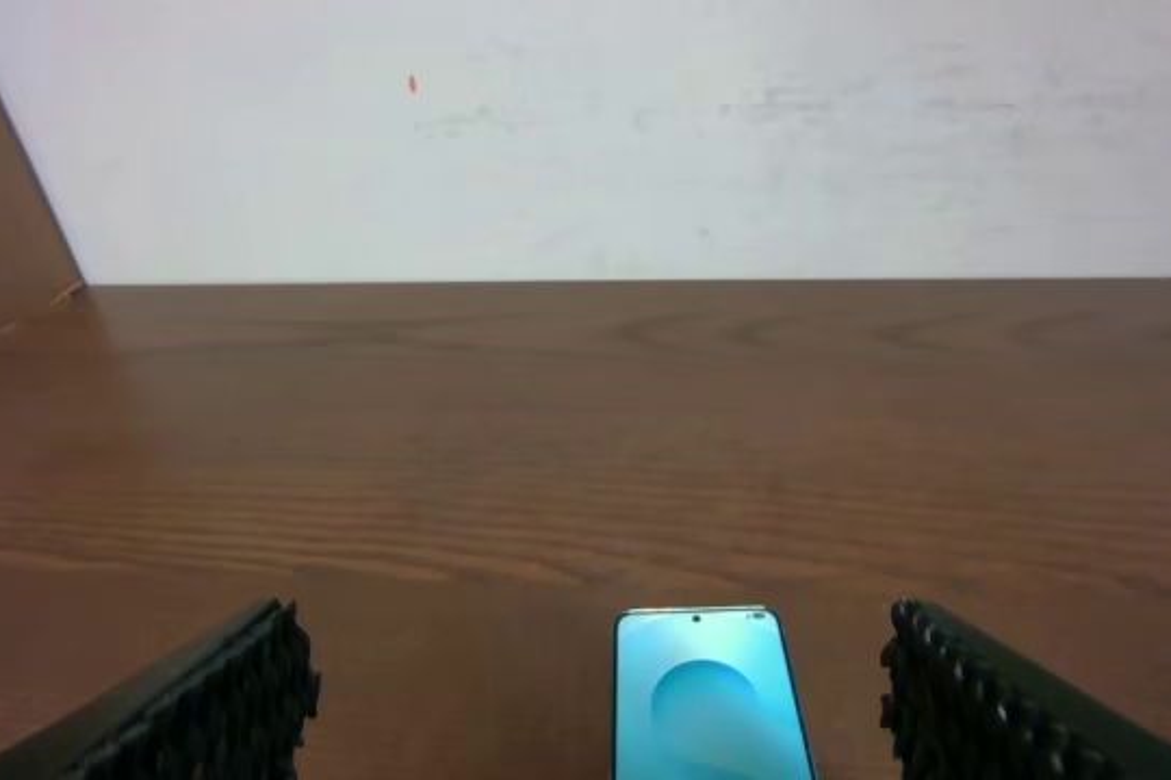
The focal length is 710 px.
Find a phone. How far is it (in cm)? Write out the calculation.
Location: (708, 716)
Edges: (616, 693), (794, 693)
Size in pixels = 794 − 616 = 178 px
True size ≈ 6.7 cm
Depth = focal length × true size ÷ size in pixels = 710 × 6.7 ÷ 178 = 26.7 cm
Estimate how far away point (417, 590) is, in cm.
32.5
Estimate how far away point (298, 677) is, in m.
0.094
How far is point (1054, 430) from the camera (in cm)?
41.2
